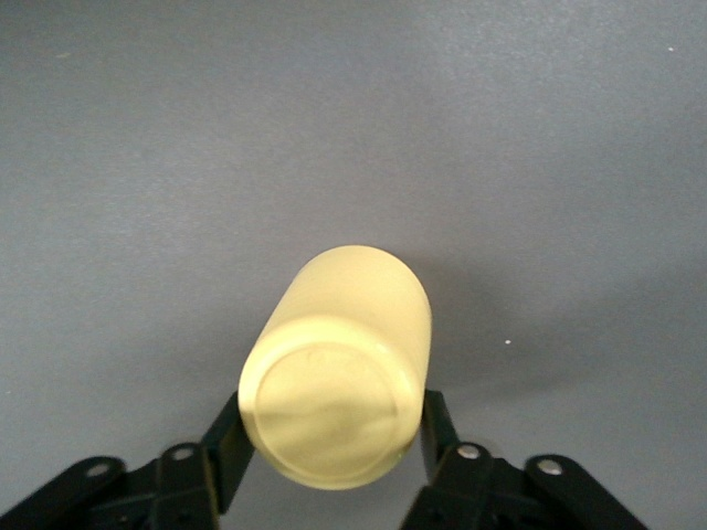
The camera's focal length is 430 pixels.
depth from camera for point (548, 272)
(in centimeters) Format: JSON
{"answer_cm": 19.7}
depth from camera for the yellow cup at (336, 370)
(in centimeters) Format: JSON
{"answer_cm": 12.0}
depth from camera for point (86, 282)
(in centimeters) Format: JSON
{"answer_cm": 21.7}
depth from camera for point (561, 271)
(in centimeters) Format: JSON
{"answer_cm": 19.6}
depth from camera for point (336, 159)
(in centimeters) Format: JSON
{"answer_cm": 19.6}
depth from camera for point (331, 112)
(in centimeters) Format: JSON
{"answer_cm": 19.3}
